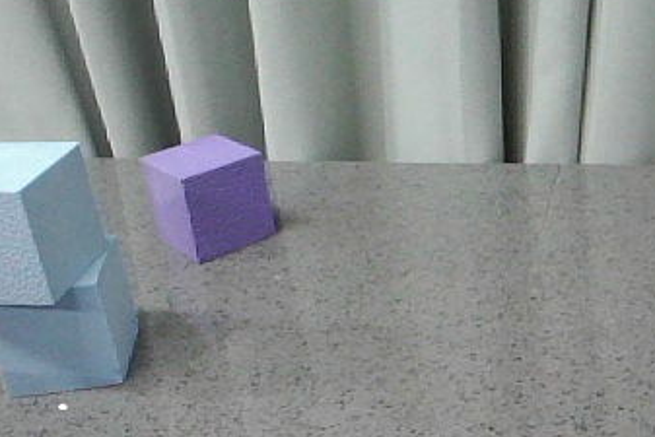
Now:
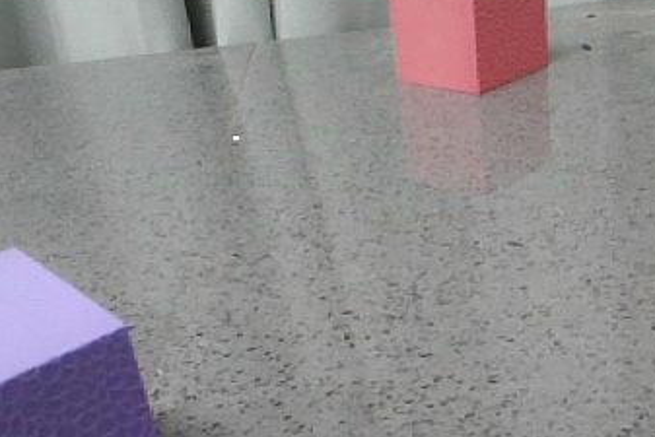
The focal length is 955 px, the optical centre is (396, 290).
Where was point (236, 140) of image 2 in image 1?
[534, 294]
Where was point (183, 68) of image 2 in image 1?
[494, 189]
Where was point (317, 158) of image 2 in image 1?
[605, 333]
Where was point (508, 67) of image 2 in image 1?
out of view
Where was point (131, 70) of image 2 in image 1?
[448, 183]
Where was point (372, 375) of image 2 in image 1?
out of view
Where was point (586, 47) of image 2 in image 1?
out of view
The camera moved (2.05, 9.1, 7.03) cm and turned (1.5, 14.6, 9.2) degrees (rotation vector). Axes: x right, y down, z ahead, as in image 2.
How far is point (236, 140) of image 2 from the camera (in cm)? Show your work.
Same point in image 1: (534, 294)
Lens distortion: small
Without the rotation = (534, 294) rotated by (-1.5, -14.6, -9.2) degrees = (291, 316)
Parallax in y = 316 - 140 = 176 px
Pixels from centre = 316 - 290 = 26 px
Depth = (focal length * move down - pixels from centre * move ahead) / parallax = (955 * 9.1 - 26 * 7.03) / 176 = (8690.5 - 182.78) / 176 = 8507.72 / 176 = 48.3 cm
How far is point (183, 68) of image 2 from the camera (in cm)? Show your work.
Same point in image 1: (494, 189)
Lens distortion: small
Without the rotation = (494, 189) rotated by (-1.5, -14.6, -9.2) degrees = (235, 219)
Parallax in y = 219 - 68 = 151 px
Pixels from centre = 219 - 290 = -71 px
Depth = (focal length * move down - pixels from centre * move ahead) / parallax = (955 * 9.1 - (-71) * 7.03) / 151 = (8690.5 - (-499.13)) / 151 = 9189.63 / 151 = 60.9 cm
